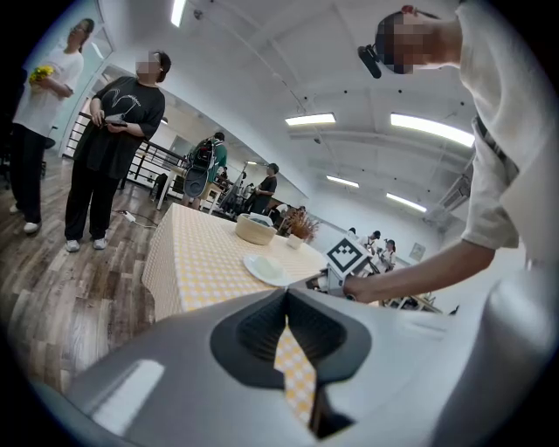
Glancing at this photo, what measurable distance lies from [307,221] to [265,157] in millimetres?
3662

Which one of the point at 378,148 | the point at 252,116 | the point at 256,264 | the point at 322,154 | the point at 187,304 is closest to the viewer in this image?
the point at 187,304

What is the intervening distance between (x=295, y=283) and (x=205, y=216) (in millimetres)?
510

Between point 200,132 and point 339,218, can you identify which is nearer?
point 200,132

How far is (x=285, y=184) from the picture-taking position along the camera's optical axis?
17.868 feet

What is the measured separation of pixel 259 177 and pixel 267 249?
4.934 meters

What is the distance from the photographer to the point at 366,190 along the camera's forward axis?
4397 millimetres

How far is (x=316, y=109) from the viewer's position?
2586mm

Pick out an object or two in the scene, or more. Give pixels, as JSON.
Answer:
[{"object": "white ceiling", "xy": [254, 62]}]

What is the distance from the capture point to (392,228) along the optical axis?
3.822 m

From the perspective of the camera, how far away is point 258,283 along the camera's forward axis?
11.72 inches

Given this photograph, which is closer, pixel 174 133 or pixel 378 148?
pixel 378 148

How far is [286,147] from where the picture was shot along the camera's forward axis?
159.60 inches

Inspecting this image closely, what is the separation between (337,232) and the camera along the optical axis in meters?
4.782

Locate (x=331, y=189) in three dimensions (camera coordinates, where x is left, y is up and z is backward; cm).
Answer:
(-204.6, 141.0, -521.1)

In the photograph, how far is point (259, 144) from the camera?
3.486m

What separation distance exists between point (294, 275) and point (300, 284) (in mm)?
182

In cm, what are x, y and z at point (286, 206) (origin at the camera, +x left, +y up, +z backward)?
(-20.0, 74.4, -564.3)
